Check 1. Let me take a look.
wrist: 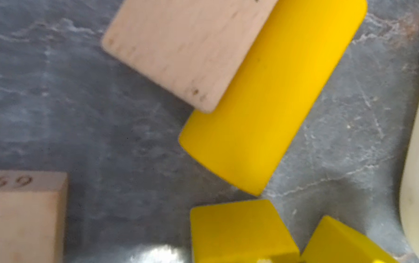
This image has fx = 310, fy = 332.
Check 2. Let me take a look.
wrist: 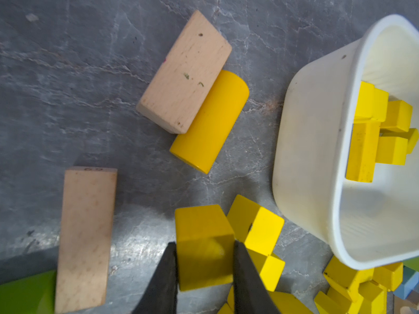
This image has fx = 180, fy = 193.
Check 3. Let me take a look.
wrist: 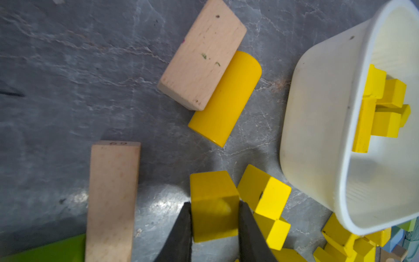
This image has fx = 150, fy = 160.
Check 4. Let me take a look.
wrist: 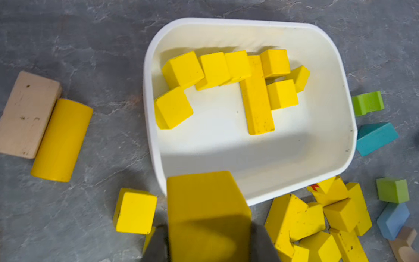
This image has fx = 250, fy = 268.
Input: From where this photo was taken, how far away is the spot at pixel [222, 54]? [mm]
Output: approx. 269 mm
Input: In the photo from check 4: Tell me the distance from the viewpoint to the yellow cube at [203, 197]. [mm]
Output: approx. 97 mm
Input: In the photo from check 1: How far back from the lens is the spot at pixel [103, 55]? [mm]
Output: approx. 96 mm
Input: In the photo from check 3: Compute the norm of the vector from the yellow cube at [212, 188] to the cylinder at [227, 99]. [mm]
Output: approx. 54 mm
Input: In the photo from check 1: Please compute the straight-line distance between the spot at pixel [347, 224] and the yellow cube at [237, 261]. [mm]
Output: approx. 74 mm
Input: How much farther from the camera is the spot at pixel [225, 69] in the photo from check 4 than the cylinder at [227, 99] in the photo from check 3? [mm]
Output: 172 mm
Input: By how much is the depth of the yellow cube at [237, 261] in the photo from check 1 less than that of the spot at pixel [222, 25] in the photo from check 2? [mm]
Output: 49 mm
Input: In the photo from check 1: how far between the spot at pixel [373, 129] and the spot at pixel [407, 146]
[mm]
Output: approx. 23 mm
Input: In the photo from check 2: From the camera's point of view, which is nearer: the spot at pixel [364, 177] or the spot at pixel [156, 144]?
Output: the spot at pixel [156, 144]
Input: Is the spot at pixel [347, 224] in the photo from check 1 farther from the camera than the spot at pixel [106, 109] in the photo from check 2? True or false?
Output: true
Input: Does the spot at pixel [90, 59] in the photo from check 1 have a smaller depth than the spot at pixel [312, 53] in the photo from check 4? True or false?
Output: true
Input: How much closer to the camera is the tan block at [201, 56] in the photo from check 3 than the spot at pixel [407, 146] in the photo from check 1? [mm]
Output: 51 mm
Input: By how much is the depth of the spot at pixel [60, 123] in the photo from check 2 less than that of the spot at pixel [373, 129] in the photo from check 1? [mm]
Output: 33 mm
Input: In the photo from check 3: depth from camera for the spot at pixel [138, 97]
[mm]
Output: approx. 101 mm
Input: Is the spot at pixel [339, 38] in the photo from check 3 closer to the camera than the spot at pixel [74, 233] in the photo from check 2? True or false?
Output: false
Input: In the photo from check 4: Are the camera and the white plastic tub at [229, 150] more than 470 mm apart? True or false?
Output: false
